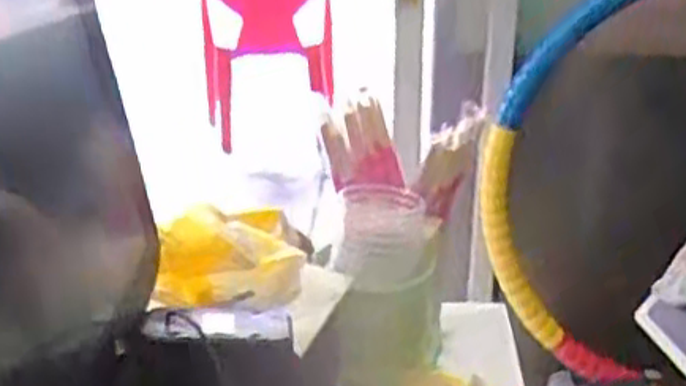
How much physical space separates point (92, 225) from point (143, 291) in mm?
161

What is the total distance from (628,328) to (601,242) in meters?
0.166

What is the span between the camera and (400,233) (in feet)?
2.382

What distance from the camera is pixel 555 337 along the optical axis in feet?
5.654

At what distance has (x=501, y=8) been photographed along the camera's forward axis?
1537 millimetres

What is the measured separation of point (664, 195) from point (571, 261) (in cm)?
21.0

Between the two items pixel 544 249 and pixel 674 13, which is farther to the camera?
pixel 544 249

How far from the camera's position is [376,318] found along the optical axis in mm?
685

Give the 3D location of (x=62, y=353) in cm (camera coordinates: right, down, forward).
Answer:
(-13.8, 7.9, 46.2)

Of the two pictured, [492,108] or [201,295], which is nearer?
[201,295]

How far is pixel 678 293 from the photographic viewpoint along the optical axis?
124.6cm

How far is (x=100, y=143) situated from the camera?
0.693 meters

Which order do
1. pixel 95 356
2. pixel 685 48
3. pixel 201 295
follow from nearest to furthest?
pixel 95 356 < pixel 201 295 < pixel 685 48

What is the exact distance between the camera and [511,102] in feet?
5.219

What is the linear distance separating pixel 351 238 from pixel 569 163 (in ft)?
3.231

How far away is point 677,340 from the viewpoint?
1.216 metres

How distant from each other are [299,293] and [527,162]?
103.4 centimetres

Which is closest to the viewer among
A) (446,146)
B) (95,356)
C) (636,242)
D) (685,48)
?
(95,356)

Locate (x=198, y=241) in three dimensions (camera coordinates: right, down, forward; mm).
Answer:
(-98, 33, 633)

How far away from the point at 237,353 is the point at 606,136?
1.200 metres

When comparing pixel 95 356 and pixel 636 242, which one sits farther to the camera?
pixel 636 242

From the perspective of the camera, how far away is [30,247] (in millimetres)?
752

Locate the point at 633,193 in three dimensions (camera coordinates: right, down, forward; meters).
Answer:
(0.504, 0.001, 1.588)
